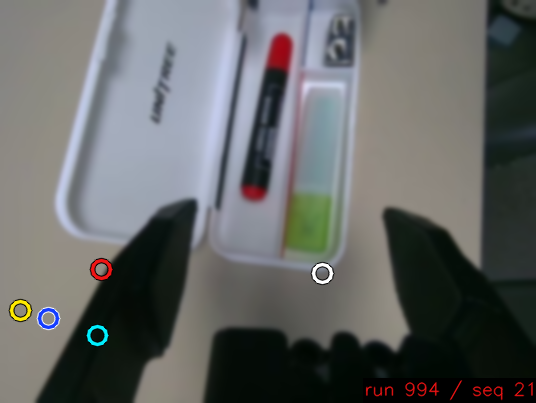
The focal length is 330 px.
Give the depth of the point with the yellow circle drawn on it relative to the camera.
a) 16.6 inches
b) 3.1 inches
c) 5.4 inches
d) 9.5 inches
d
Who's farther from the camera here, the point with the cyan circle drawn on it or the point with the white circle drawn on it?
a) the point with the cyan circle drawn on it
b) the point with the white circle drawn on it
b
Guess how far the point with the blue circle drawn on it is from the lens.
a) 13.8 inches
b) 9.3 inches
b
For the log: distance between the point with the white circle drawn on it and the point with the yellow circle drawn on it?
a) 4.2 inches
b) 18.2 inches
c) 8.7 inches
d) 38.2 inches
c
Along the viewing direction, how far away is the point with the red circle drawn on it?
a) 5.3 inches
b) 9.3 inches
b
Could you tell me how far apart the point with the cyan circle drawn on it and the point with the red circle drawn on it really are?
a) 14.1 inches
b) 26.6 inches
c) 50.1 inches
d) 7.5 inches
d
